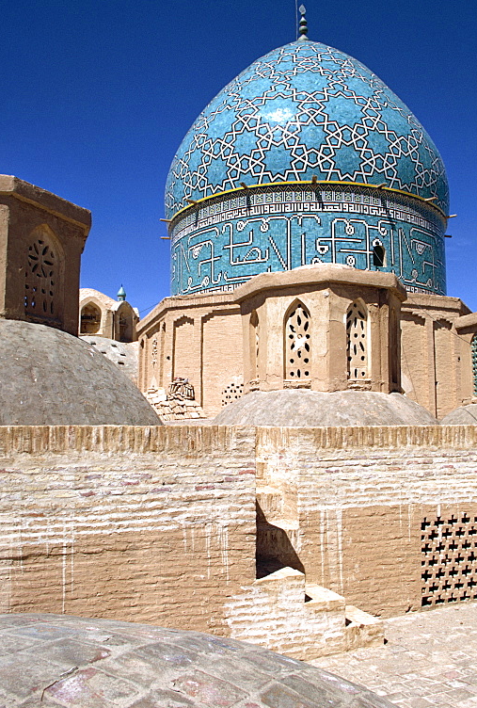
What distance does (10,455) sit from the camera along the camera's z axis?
4.37m

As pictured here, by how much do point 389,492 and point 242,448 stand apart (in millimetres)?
1896

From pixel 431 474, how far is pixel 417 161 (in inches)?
550

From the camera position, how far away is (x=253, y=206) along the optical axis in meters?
17.3

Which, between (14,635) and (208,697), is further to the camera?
(14,635)

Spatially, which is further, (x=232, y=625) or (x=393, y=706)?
(x=232, y=625)

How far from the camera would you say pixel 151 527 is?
4677 millimetres

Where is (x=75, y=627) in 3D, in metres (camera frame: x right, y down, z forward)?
(-0.60, 1.01, 2.28)

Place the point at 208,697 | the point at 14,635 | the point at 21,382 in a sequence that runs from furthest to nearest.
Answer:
the point at 21,382 > the point at 14,635 > the point at 208,697

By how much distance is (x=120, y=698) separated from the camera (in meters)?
1.72

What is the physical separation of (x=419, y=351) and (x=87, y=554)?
39.9 feet

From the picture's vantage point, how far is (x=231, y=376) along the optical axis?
50.1 ft

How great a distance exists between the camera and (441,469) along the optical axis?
6.41m

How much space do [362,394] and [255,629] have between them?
15.0 ft

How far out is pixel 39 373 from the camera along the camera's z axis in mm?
5773

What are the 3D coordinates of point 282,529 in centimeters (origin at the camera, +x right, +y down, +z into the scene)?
(40, 159, 554)

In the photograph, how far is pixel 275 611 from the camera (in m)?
4.92

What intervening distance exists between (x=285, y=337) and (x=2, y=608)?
5.87 meters

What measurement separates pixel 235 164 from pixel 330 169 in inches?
105

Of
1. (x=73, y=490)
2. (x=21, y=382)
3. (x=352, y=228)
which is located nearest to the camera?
(x=73, y=490)

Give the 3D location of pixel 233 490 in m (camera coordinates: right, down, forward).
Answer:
(-0.04, 1.09, 4.95)

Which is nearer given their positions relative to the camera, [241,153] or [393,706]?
[393,706]

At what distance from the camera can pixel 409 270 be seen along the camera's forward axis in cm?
1719
